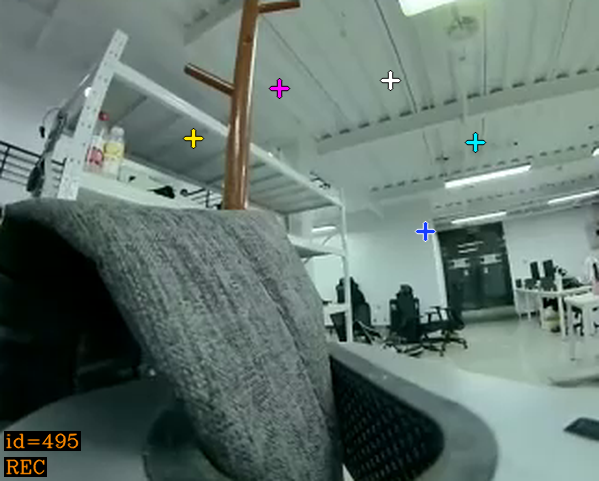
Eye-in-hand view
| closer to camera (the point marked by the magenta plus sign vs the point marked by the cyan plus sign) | The point marked by the magenta plus sign. |
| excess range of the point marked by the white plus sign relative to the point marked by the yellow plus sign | 1.05 metres. |
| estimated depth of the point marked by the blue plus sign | 5.36 metres. |
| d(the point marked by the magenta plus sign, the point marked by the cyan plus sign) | 2.83 metres. |
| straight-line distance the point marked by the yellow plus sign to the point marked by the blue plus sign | 5.15 metres. |
